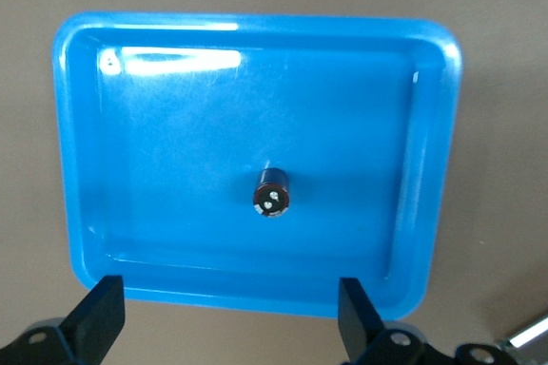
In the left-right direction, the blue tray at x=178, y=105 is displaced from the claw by 6.0 cm left.
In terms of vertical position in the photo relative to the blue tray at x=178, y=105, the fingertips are further down.
